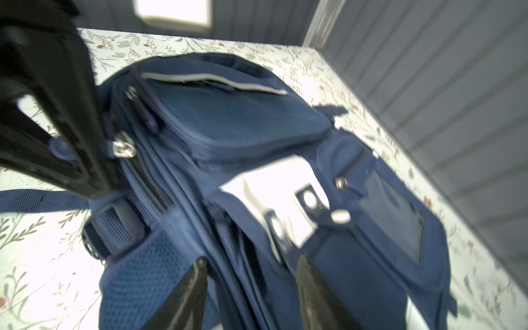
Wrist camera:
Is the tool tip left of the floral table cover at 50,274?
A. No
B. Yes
A.
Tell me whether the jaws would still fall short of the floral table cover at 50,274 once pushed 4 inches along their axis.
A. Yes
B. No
B.
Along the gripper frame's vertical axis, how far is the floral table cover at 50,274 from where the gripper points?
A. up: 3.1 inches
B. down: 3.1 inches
B.
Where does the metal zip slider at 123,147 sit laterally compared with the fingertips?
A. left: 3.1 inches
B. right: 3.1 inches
A.
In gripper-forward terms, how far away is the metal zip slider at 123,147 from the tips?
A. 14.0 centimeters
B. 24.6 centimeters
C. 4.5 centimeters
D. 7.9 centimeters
C.
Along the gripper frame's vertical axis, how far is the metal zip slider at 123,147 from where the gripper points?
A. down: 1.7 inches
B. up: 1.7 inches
B.
